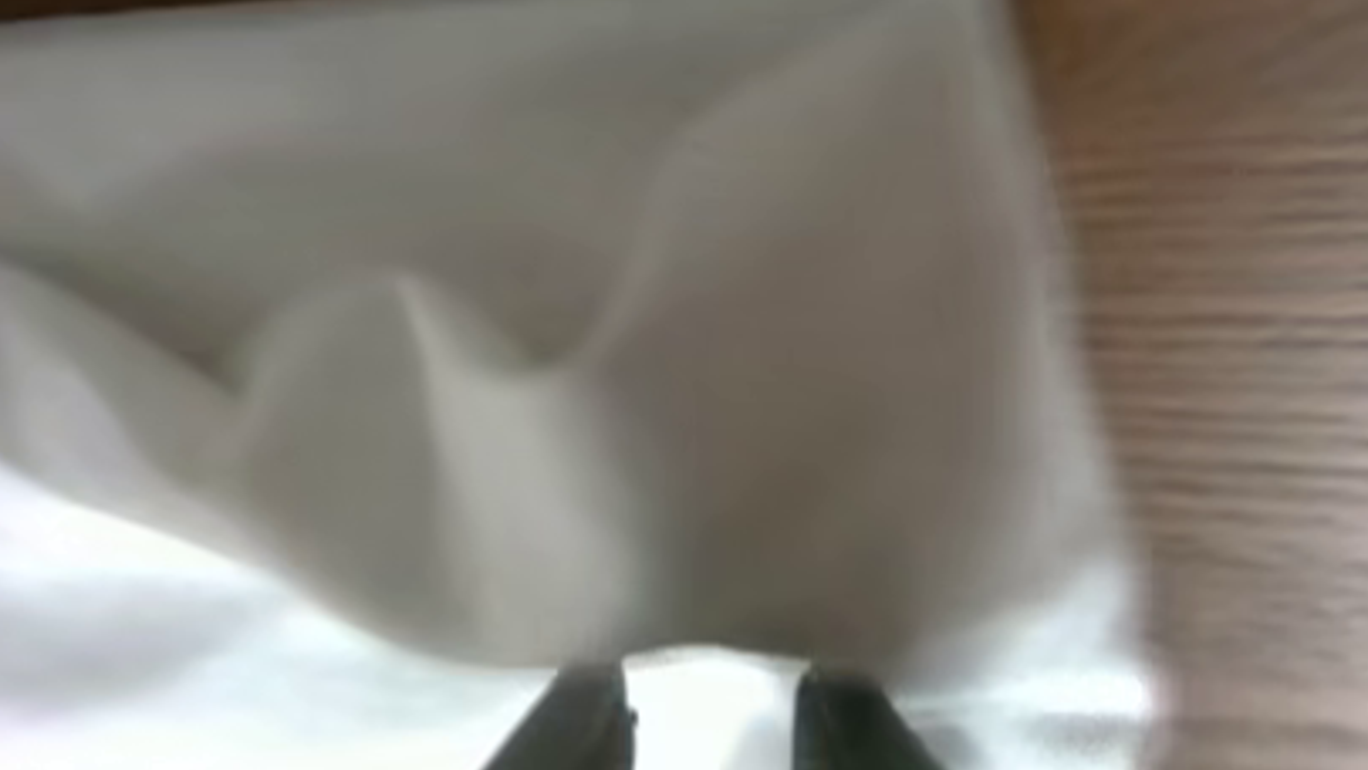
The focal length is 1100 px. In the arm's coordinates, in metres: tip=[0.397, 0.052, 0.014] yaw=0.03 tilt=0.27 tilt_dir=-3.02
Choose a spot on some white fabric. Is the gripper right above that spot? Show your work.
White fabric: at (288, 363)
Going straight down, the gripper lands at: (754, 583)
Gap right in the picture ≈ -0.048 m
Gap up in the picture ≈ 0.018 m
Picture right, in the arm's axes = (cos(yaw), sin(yaw)) = (cos(0.03), sin(0.03)) = (1.000, 0.030)
Picture up, in the arm's axes = (-sin(yaw), cos(yaw)) = (-0.030, 1.000)
Move = gap right × picture right + gap up × picture up = -0.048 × (1.000, 0.030) + 0.018 × (-0.030, 1.000) = (-0.049, 0.017) m
Target = tip + move = (0.397, 0.052) + (-0.049, 0.017) = (0.348, 0.069) m
Length of the move = √((-0.049)² + 0.017²) = 0.052 m
Lined up (within 0.02 m)? 0.052 ≥ 0.02, so no
